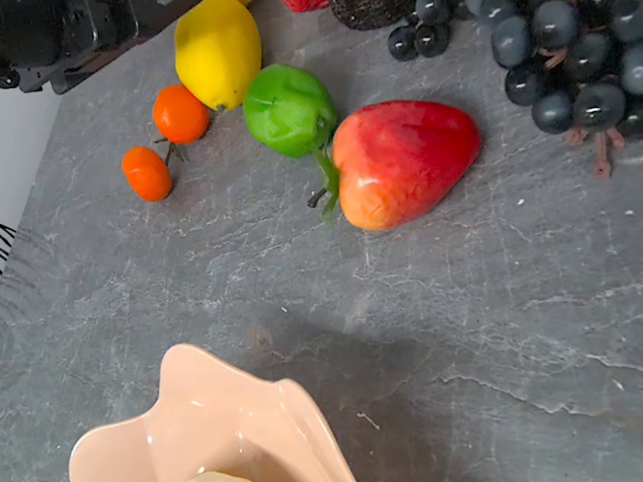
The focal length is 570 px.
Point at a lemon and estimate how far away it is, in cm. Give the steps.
Pixel: (219, 36)
Edges: (176, 50), (260, 50)
Size in the image = 260 - 176 = 84 px
Physical size ≈ 5.9 cm
Depth = focal length × physical size / size in the image = 570 × 5.9 / 84 = 40.0 cm
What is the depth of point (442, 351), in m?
0.27
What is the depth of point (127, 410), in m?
0.43
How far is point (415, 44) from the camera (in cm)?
32.2
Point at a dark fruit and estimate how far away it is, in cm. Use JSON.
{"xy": [638, 7], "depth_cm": 21.1}
